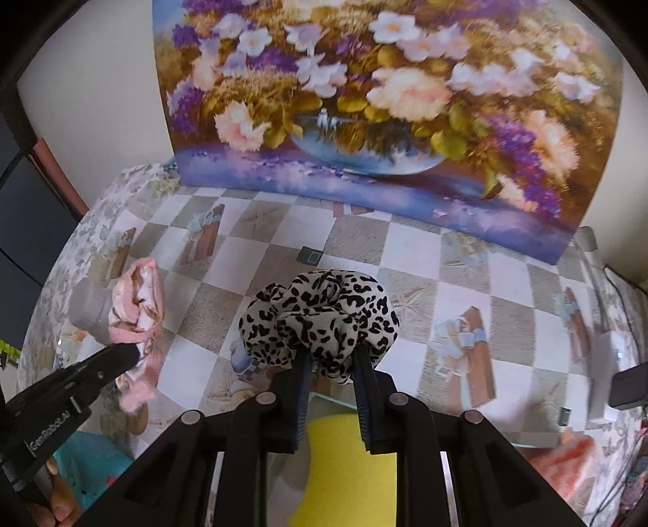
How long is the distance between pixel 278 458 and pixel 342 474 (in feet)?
0.230

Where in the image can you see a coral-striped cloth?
(567, 462)

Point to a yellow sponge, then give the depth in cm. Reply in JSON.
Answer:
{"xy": [344, 470], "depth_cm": 12.9}

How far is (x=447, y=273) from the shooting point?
0.236 m

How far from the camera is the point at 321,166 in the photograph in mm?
266

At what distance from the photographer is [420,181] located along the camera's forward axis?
23.9 cm

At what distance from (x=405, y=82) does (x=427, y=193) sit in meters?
0.124

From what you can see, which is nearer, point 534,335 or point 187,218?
point 534,335

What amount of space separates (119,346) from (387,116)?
0.296 metres

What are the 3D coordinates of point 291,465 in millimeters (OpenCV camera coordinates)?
(-31, 148, 164)

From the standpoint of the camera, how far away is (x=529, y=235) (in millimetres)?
221

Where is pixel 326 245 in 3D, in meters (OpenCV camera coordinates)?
(-0.002, -0.043, 0.265)

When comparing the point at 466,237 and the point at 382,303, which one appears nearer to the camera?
the point at 382,303

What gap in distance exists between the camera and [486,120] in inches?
6.32

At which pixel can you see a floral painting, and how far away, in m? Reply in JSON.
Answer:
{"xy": [365, 101], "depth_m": 0.194}

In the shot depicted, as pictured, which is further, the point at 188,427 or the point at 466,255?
the point at 466,255

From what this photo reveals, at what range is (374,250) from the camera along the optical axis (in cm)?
25.7

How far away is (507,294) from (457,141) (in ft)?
0.547

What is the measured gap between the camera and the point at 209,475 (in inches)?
2.16

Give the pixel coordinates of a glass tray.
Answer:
(539, 444)

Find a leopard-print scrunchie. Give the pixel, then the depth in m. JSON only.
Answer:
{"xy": [320, 320], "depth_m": 0.110}

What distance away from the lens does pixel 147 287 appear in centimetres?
13.0
